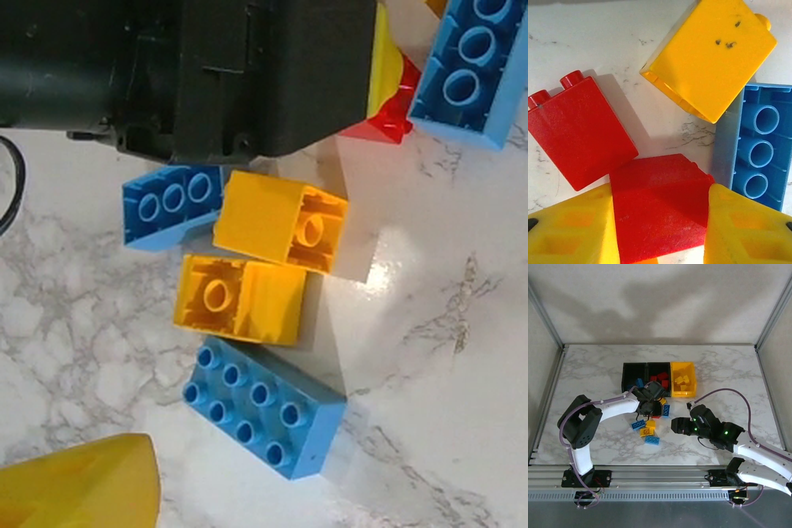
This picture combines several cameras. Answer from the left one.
In the direction the gripper is pointing, how far off is the blue lego at column 264, row 405? Reply in plain English.
Answer: About 114 mm, forward only.
what's the side-to-side gap from the fingers to the blue lego at column 264, row 405
Reply in plain English.
Answer: Maybe 34 mm left.
